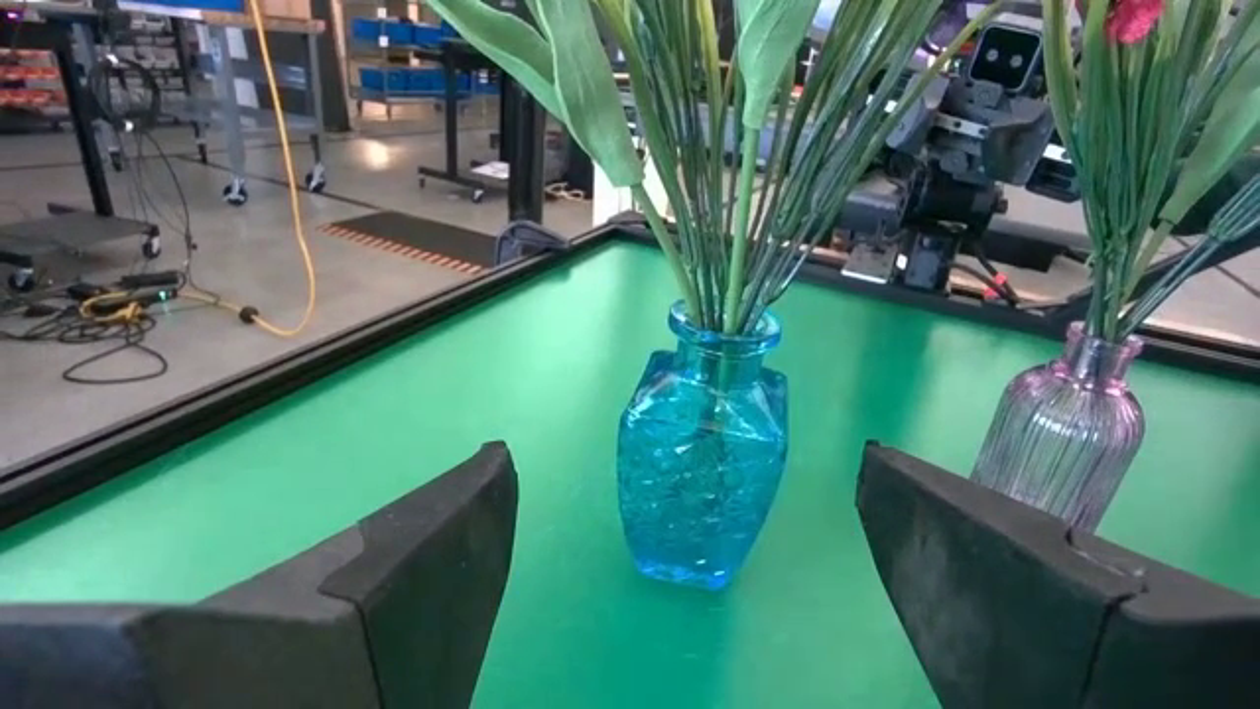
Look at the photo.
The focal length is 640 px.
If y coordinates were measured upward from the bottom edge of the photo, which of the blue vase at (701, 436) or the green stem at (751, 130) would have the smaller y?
the blue vase
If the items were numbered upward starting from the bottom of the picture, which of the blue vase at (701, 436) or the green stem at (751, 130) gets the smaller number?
the blue vase
